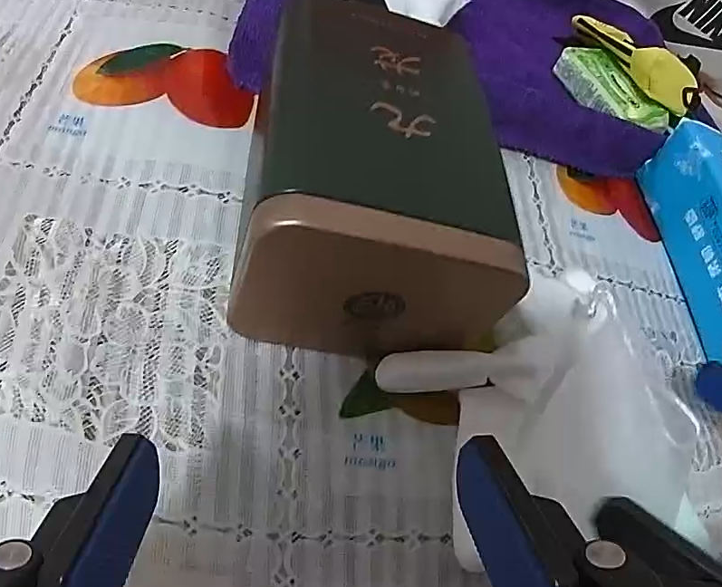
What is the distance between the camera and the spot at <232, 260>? 0.192 m
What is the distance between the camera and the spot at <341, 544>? 0.154 m
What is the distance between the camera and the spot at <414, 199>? 0.149 m
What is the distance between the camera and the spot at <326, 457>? 0.167 m
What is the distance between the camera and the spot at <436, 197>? 0.152 m
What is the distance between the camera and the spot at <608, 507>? 0.152 m
